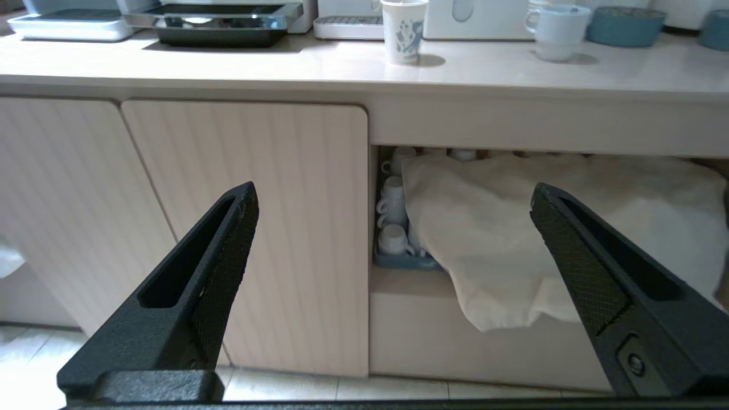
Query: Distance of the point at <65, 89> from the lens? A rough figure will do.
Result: ~596 mm
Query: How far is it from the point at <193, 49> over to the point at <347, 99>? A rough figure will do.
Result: ~342 mm
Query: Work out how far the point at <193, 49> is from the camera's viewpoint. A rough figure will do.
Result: ~687 mm
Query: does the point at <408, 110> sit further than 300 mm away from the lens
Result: Yes
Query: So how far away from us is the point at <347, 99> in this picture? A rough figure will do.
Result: ~566 mm
